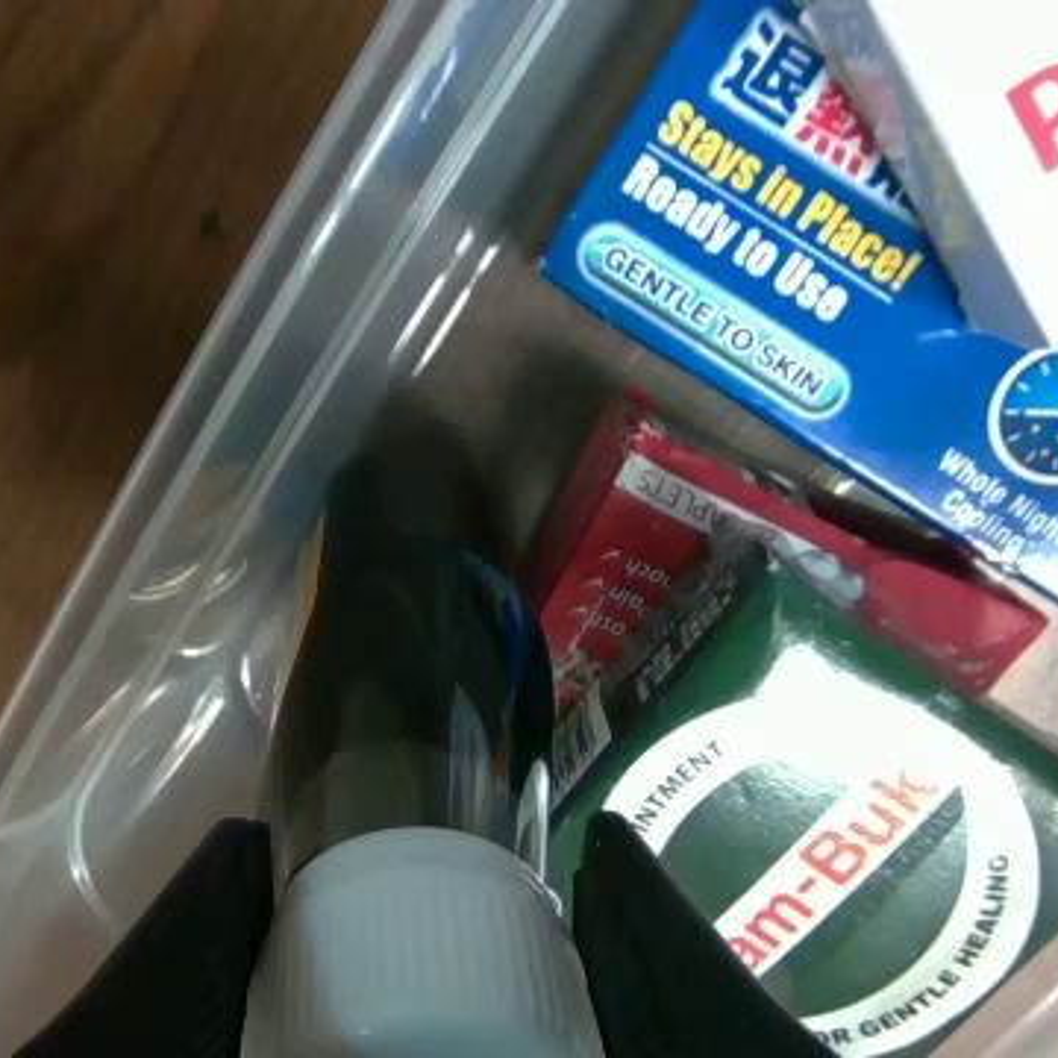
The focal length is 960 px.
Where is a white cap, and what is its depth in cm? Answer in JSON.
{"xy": [418, 965], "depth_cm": 7.1}
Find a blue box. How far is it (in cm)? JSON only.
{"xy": [745, 248], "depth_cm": 13.8}
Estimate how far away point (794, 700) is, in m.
0.12
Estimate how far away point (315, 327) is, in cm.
18.2
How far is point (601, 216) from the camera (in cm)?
13.9
